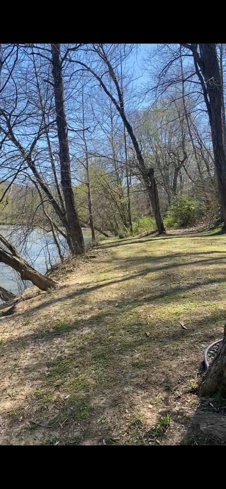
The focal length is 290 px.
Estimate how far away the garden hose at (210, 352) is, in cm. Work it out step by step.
Endpoints: (221, 338), (204, 370)
Real span ~ 25.8 cm
Span in the image = sqrt((221 - 204)**2 + (370 - 338)**2) = 36 px
Distance from the camera = focal length * real span / span in the image = 290 * 25.8 / 36 = 207.8 cm
